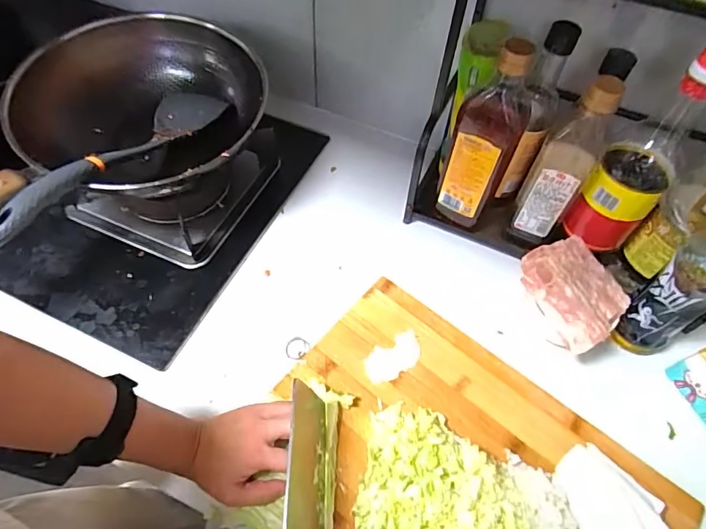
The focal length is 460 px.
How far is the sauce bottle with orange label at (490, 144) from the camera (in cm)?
55.7
